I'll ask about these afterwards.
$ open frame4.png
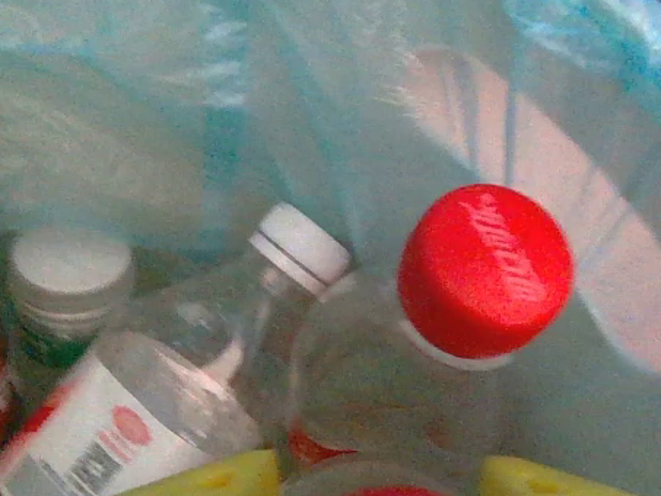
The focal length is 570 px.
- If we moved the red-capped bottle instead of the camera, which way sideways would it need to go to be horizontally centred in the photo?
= left
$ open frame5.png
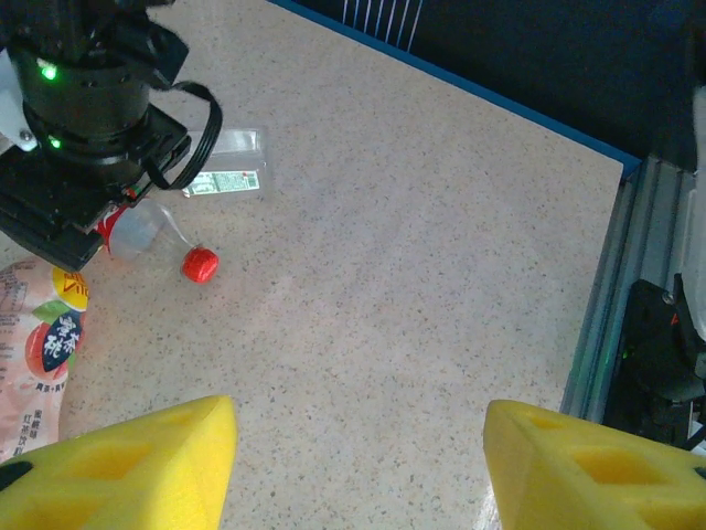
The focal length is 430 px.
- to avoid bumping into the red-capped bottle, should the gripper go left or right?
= right
